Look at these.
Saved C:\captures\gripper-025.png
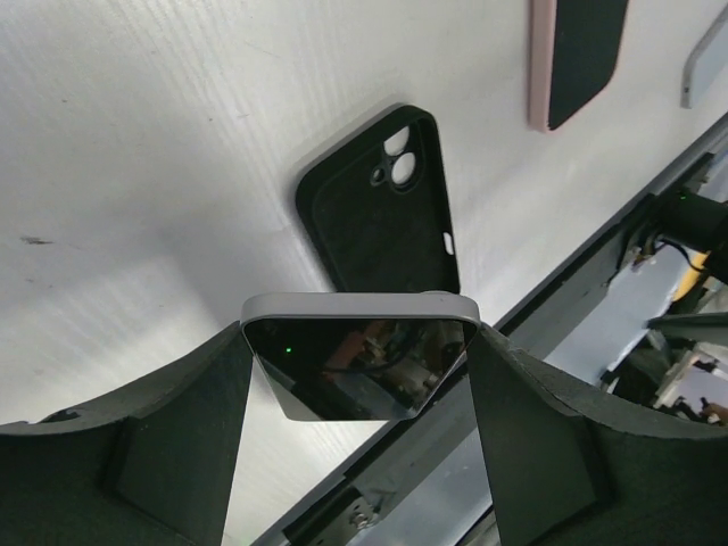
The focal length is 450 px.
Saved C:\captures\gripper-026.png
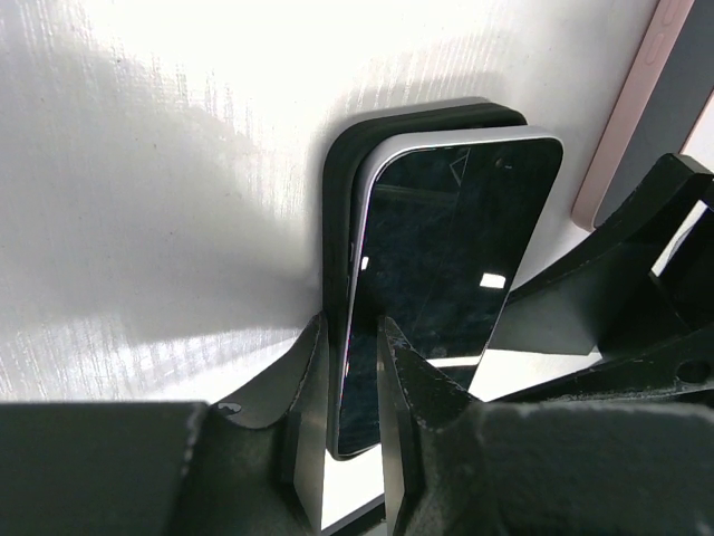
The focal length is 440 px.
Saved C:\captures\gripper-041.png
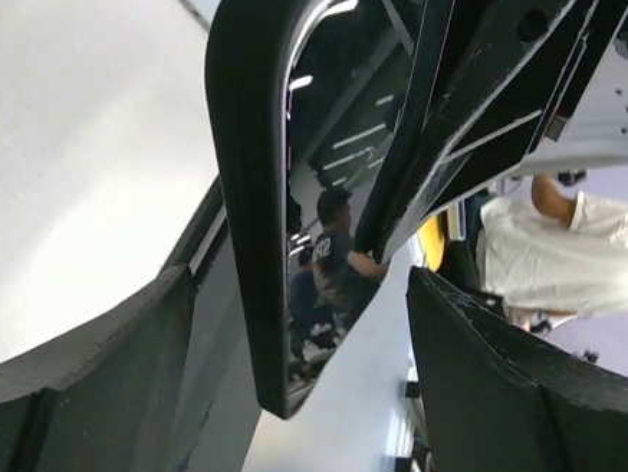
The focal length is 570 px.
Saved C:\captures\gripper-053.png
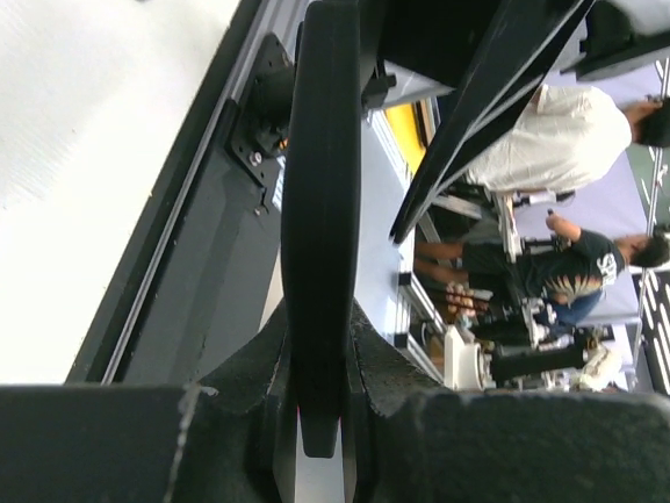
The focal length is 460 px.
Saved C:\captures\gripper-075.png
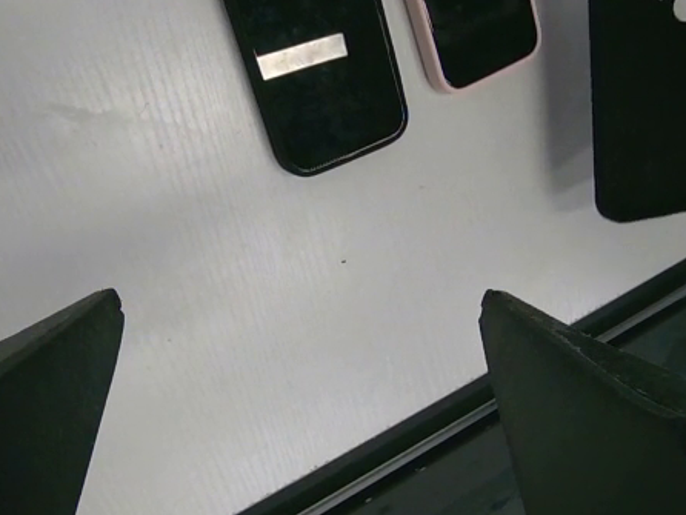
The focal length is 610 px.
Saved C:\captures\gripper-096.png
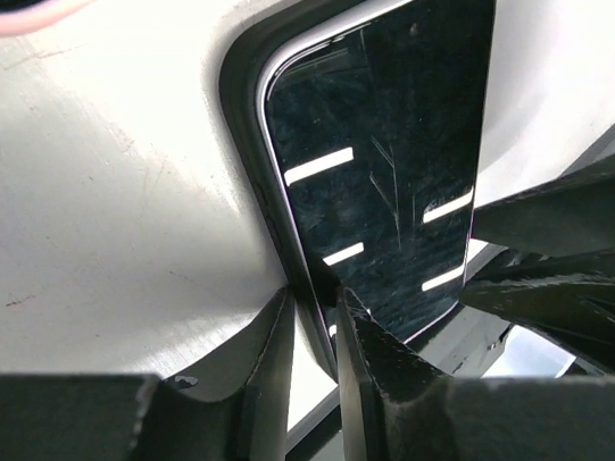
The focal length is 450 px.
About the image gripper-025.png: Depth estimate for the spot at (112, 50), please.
~12.0 centimeters.
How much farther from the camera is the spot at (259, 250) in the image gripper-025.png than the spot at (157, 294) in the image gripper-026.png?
8.0 centimeters.
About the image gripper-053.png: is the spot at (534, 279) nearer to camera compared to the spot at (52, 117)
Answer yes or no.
No.
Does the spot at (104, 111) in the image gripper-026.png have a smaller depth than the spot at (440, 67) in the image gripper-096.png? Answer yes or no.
Yes.
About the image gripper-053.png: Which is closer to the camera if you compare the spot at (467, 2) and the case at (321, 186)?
The case at (321, 186).
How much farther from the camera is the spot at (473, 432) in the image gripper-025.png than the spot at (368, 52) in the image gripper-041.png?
41.5 centimeters.
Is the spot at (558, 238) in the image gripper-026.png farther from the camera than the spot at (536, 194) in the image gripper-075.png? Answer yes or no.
No.
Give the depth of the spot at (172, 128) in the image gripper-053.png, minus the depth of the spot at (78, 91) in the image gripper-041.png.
7.4 centimeters.
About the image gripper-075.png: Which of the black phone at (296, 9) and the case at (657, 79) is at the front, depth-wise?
The black phone.
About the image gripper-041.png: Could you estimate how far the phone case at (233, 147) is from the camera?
~9.4 centimeters.
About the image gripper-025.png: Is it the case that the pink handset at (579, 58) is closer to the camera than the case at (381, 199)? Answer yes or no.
No.
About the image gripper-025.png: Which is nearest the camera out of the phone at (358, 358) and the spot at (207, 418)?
The spot at (207, 418).
